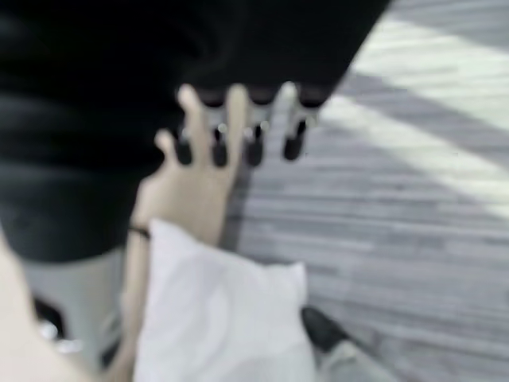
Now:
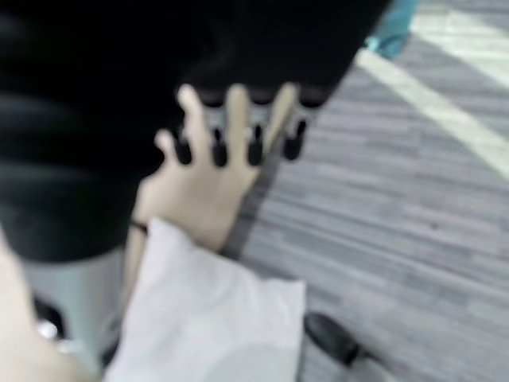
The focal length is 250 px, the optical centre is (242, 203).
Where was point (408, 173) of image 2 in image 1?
[367, 149]
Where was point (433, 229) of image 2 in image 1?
[399, 191]
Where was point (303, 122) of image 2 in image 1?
on the gripper
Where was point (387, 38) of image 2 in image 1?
hidden
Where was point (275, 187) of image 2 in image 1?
[254, 186]
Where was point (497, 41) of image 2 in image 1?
[413, 29]
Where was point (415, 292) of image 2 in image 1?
[399, 247]
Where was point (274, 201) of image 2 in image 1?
[256, 198]
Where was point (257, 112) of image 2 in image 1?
on the gripper
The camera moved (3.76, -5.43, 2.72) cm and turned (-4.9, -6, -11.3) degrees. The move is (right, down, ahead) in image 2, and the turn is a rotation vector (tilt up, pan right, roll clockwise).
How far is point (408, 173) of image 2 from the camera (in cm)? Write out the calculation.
In image 1: (367, 149)
Lens distortion: small
Without the rotation = (367, 149) rotated by (4.9, 6, 11.3) degrees = (416, 153)
Parallax in y = 153 − 173 = -20 px
Pixels from centre = 153 − 203 = -50 px
Depth = (focal length × move down − pixels from centre × move ahead) / parallax = (250 × (-5.43) − (-50) × 2.72) / (-20) = (-1357.5 − (-136)) / (-20) = -1221.5 / (-20) = 61.1 cm
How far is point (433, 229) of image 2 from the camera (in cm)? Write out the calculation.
In image 1: (399, 191)
Lens distortion: small
Without the rotation = (399, 191) rotated by (4.9, 6, 11.3) degrees = (440, 204)
Parallax in y = 204 − 229 = -25 px
Pixels from centre = 204 − 203 = 1 px
Depth = (focal length × move down − pixels from centre × move ahead) / parallax = (250 × (-5.43) − 1 × 2.72) / (-25) = (-1357.5 − 2.72) / (-25) = -1360.22 / (-25) = 54.4 cm
